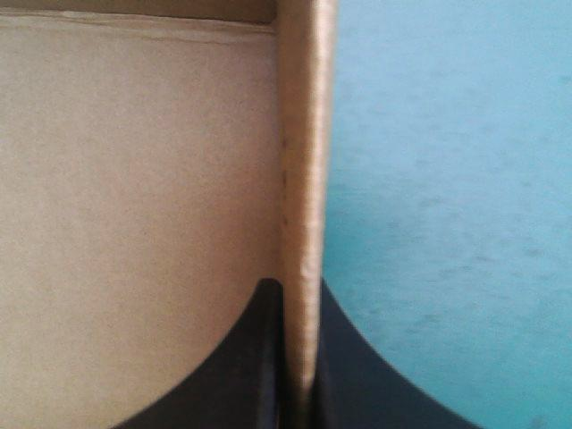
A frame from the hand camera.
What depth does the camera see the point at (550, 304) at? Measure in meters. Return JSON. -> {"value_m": 0.180}
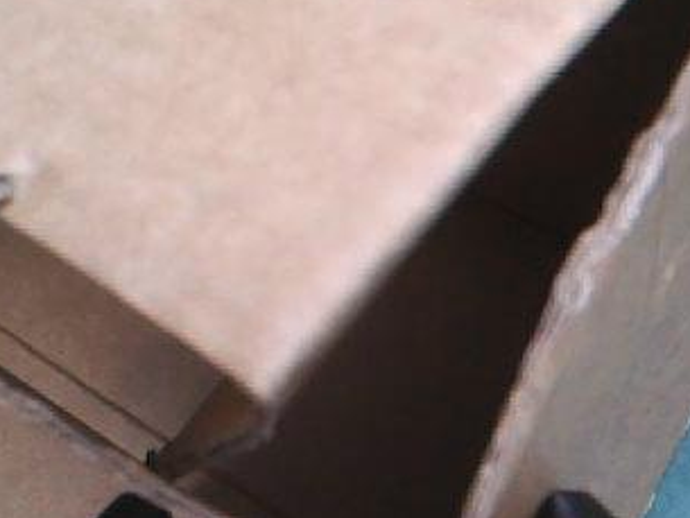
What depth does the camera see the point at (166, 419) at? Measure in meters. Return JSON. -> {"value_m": 0.296}
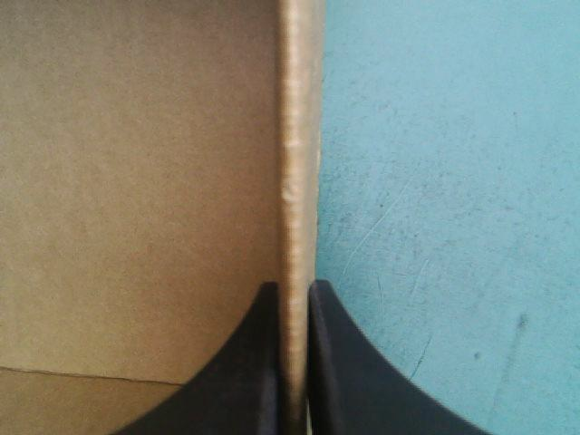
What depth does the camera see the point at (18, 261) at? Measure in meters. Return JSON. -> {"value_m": 0.177}
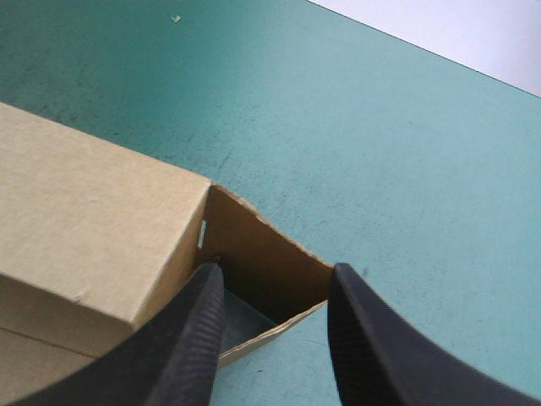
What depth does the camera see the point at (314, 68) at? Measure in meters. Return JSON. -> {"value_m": 0.556}
